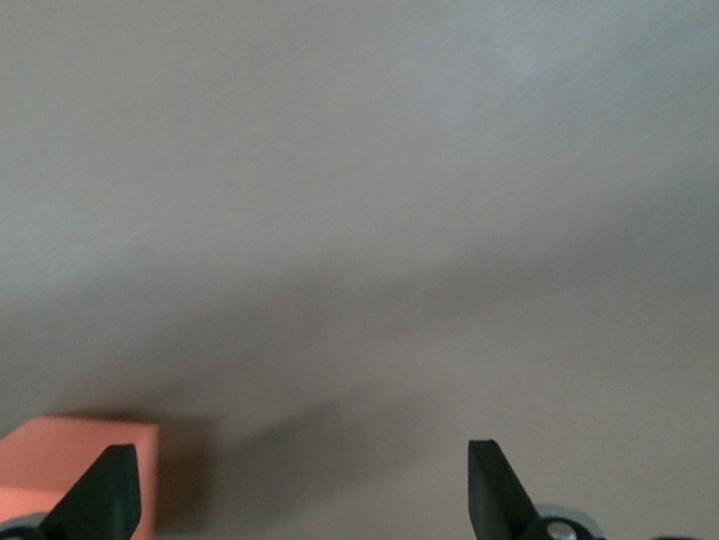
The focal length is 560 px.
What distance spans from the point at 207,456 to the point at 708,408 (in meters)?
0.240

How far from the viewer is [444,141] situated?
0.821 ft

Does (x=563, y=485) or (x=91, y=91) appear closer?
(x=91, y=91)

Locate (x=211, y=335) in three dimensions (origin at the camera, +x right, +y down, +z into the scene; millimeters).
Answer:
(-70, 31, 264)

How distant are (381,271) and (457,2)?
0.124 metres

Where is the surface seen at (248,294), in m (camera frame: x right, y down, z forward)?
(-0.052, 0.011, 0.261)

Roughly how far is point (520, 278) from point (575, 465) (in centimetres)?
9.6

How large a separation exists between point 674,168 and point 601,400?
11.2 cm

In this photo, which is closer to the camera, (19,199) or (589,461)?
(19,199)

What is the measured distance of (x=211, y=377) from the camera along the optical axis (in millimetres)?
267

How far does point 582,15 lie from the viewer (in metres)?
0.242

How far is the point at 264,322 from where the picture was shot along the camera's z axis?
263mm

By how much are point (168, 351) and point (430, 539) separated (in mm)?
157

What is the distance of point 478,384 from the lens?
26.8 cm

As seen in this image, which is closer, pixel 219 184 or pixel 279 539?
pixel 219 184

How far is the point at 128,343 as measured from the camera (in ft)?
0.868

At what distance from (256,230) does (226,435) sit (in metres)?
0.100

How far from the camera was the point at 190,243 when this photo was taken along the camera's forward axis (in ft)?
0.844

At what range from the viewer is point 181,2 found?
0.240m

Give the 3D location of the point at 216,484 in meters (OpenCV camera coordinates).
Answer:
(-0.070, 0.105, 0.276)

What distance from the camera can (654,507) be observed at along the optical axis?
278mm
